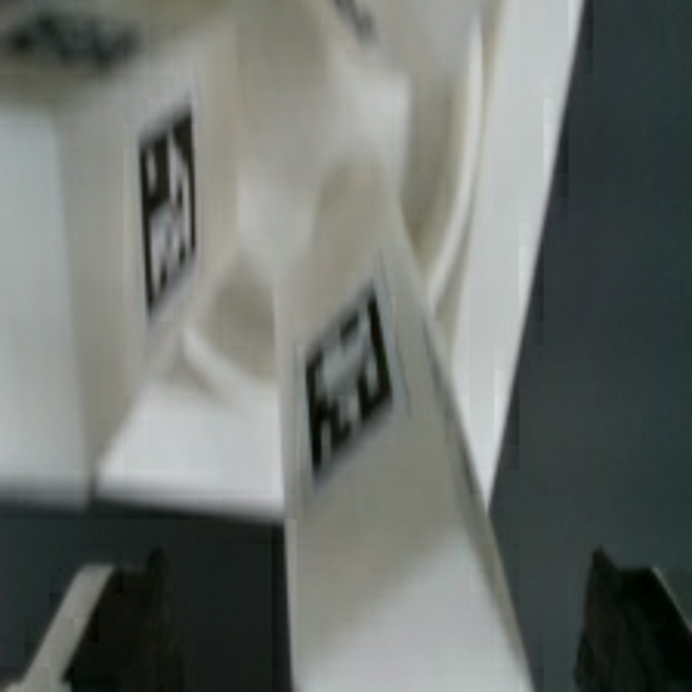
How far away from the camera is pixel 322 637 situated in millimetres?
92

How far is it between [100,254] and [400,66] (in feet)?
0.314

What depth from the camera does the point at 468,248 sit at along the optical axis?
14.6cm

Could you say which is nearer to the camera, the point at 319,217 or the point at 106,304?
the point at 106,304

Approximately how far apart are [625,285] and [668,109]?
0.037m

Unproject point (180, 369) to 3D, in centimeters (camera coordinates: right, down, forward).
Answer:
(-5.5, 0.5, 15.9)

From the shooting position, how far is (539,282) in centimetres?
17.9

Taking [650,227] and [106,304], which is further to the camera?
[650,227]

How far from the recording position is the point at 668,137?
168mm

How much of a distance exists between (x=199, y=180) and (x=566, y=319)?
0.445 feet

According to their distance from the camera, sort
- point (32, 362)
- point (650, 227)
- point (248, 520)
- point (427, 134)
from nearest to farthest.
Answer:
point (32, 362) < point (427, 134) < point (650, 227) < point (248, 520)

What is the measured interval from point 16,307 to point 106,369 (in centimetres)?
1.6

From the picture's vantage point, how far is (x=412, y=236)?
161 millimetres

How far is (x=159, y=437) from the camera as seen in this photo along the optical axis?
156 mm

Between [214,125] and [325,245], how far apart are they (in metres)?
0.034

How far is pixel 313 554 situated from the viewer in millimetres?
100

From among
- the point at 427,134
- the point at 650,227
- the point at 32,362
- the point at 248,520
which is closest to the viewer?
the point at 32,362

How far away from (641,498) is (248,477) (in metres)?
0.164

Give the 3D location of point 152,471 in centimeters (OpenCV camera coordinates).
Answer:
(-6.4, 2.4, 15.8)

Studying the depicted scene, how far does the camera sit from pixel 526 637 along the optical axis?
0.224 metres

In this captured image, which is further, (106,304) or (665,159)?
(665,159)

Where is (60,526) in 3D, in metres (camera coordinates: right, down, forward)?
(-0.116, 0.042, 0.195)

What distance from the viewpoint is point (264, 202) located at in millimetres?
162
